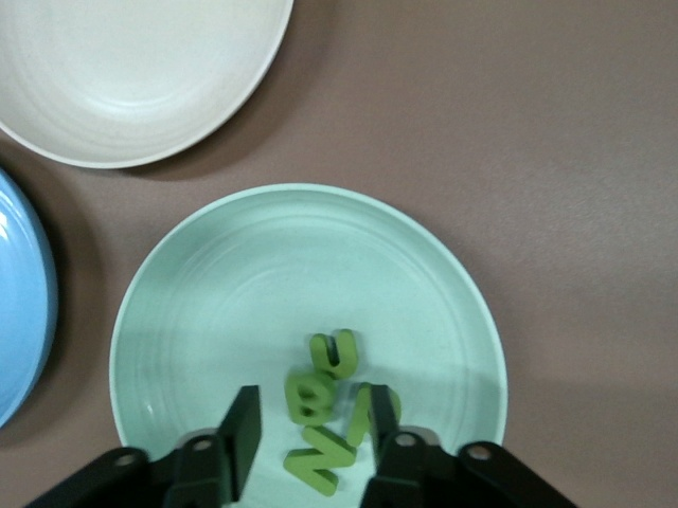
Straight-line range from the fingertips to the green plate near 212,286: 0.094 meters.
